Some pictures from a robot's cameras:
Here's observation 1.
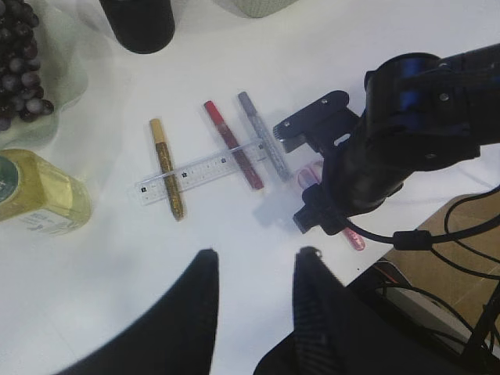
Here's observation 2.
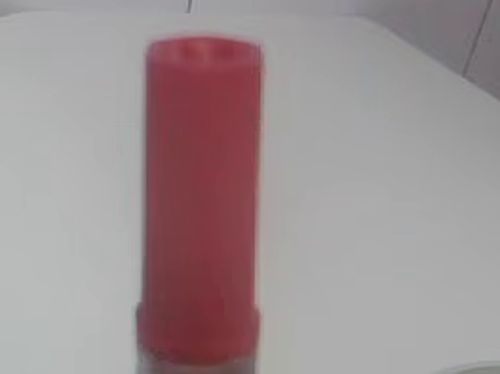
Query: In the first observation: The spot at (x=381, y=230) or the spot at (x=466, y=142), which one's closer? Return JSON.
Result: {"estimate": "spot at (x=466, y=142)"}
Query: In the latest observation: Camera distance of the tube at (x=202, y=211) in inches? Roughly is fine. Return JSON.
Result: {"estimate_in": 4}
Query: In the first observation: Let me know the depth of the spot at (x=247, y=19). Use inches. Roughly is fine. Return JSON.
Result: {"estimate_in": 21}
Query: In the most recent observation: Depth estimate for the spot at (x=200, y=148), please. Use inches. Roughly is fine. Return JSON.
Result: {"estimate_in": 4}
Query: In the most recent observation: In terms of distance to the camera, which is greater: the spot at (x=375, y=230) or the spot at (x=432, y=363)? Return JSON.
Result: {"estimate": "spot at (x=375, y=230)"}
